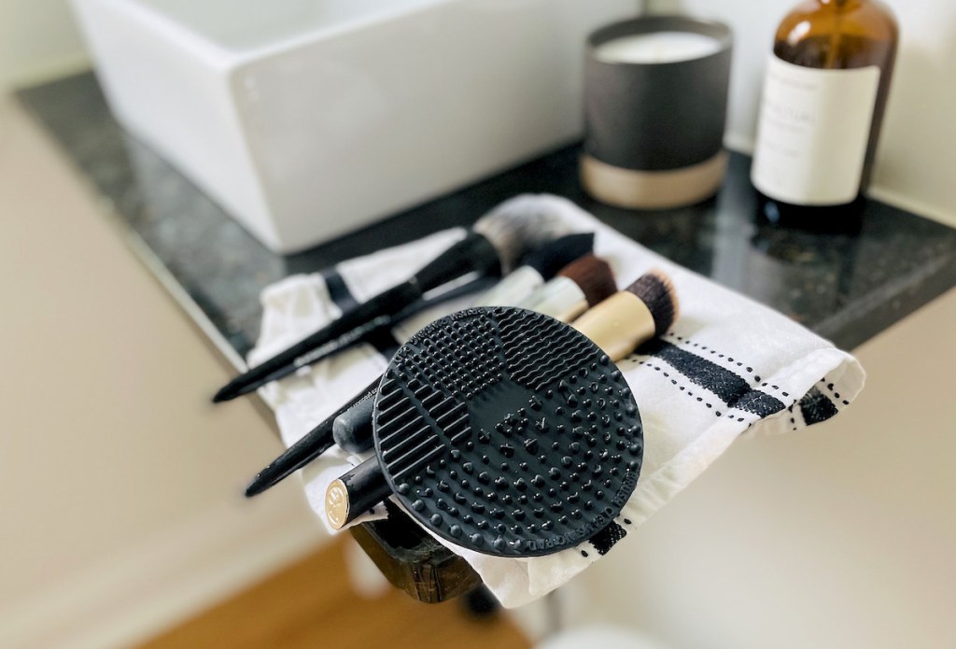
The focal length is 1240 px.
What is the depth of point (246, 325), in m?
0.636
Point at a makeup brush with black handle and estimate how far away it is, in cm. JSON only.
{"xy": [450, 265], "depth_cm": 60.7}
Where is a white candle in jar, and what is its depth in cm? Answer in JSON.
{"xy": [657, 48], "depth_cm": 67.6}
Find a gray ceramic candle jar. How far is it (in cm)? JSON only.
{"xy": [655, 112], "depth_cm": 64.5}
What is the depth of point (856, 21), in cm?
59.0
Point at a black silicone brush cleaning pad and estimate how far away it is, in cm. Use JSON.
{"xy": [507, 432], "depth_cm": 48.6}
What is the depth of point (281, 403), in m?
0.570
